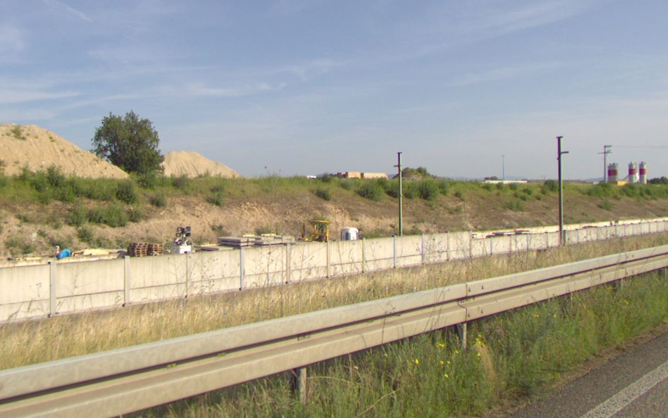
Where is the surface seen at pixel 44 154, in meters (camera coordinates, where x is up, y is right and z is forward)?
(5.92, -32.67, 61.48)

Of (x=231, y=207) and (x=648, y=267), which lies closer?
(x=648, y=267)

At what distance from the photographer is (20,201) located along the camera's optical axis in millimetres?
44338

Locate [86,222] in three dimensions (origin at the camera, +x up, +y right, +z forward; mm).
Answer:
(-1132, -20386, 45583)

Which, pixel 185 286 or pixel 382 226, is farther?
pixel 382 226

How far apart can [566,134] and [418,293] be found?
34.3 meters

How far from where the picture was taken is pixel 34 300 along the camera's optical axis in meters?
15.7

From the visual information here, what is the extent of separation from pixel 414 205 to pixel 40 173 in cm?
4695

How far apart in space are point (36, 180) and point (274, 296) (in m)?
33.9

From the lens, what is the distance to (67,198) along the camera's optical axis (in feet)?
155

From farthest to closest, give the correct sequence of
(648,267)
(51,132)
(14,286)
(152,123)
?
(152,123) → (51,132) → (14,286) → (648,267)

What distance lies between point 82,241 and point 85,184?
9.34 metres

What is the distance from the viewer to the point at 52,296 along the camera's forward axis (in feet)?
53.0

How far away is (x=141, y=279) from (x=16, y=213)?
29946 millimetres

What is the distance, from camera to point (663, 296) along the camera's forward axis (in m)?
7.83

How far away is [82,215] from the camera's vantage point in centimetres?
4532

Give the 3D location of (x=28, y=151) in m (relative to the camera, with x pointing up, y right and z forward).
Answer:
(6.11, -34.03, 60.39)

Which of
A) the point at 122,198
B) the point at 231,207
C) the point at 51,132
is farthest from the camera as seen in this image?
the point at 51,132

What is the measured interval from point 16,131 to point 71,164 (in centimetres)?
750

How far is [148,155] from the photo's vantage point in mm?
74682

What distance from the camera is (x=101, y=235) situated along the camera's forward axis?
148 feet

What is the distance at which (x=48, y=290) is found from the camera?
16.1 metres

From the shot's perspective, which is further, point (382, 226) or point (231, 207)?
point (382, 226)
